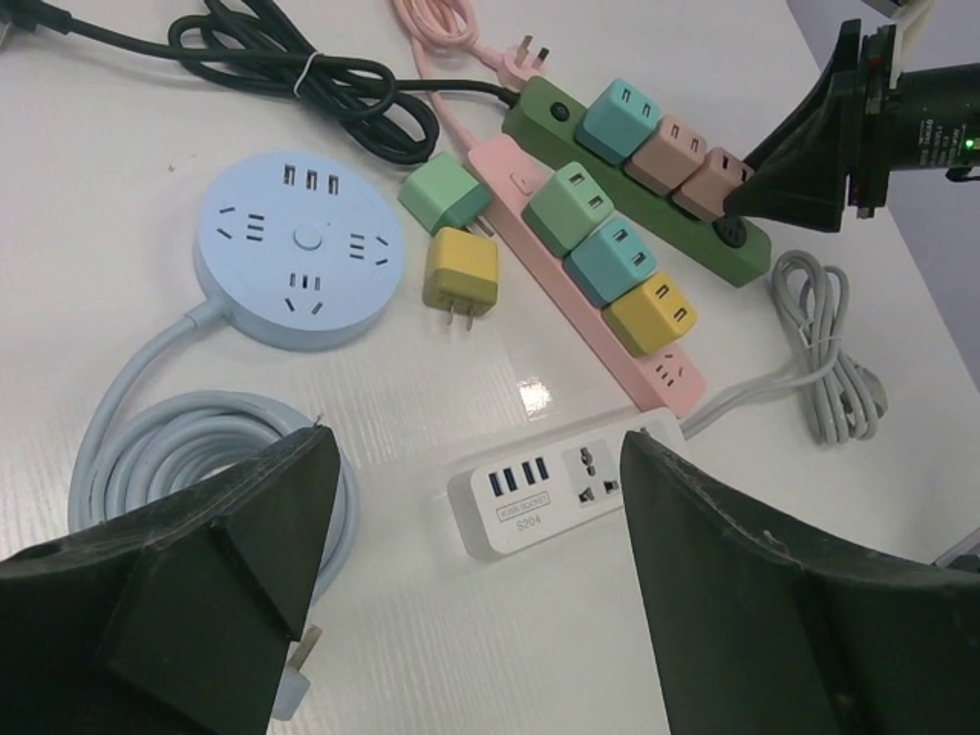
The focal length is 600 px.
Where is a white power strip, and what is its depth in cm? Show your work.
Pixel: (567, 481)
Opposite edges: (554, 441), (586, 521)
Size in pixels = √((586 − 554)² + (521 − 441)²) = 86 px
Real size ≈ 4.8 cm
Depth = focal length × real size / size in pixels = 600 × 4.8 / 86 = 33.5 cm
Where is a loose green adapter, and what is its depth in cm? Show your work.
Pixel: (446, 198)
Opposite edges: (416, 170), (470, 224)
Size in pixels = √((470 − 416)² + (224 − 170)²) = 76 px
Real size ≈ 4.7 cm
Depth = focal length × real size / size in pixels = 600 × 4.7 / 76 = 37.1 cm
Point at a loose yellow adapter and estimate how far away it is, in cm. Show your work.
Pixel: (461, 273)
Opposite edges: (457, 313), (467, 231)
Size in pixels = √((467 − 457)² + (313 − 231)²) = 83 px
Real size ≈ 5.0 cm
Depth = focal length × real size / size in pixels = 600 × 5.0 / 83 = 36.1 cm
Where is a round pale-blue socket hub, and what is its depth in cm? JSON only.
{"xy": [299, 247], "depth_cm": 31.5}
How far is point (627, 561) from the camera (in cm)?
38.0
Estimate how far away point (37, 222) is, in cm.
28.8
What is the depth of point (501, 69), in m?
0.46
